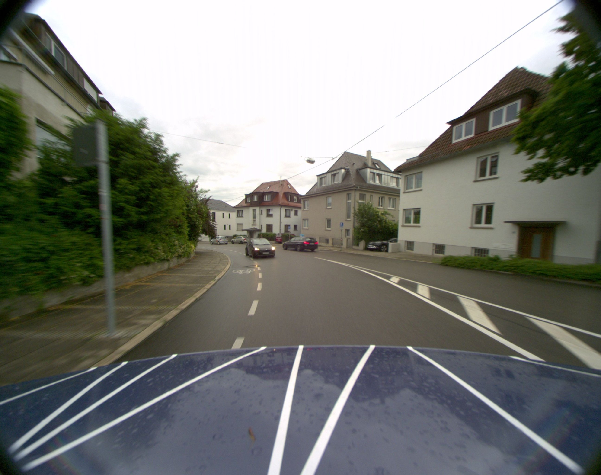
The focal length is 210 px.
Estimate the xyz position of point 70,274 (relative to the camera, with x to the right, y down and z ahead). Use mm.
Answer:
(-4769, 705, 4348)

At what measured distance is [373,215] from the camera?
21.4 m

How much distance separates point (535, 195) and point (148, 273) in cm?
1853

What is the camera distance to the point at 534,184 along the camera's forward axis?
9283 millimetres

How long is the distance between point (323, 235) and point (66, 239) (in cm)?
2697

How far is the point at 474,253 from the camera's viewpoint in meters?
13.9

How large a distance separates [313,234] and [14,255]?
29850 millimetres

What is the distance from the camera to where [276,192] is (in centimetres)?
4196

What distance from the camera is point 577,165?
25.8 ft

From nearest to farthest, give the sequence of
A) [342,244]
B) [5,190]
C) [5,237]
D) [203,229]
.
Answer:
[5,237]
[5,190]
[203,229]
[342,244]

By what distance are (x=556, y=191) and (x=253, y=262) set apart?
16.5 m

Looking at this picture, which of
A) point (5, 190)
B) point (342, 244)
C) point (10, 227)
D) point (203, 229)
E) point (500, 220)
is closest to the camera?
point (5, 190)

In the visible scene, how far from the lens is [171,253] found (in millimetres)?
9499

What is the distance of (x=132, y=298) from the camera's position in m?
5.45

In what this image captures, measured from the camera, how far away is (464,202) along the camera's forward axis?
1433 centimetres

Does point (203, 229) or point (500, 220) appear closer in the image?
point (500, 220)

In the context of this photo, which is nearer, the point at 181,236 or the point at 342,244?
the point at 181,236

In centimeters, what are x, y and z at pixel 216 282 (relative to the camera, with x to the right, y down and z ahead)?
(-314, 156, 777)

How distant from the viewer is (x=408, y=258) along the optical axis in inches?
627

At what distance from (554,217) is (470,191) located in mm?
4321

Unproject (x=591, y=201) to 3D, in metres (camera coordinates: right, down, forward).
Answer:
(12.94, -1.69, 9.41)

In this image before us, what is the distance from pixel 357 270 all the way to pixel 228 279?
5717 mm

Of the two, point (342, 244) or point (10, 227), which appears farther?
point (342, 244)
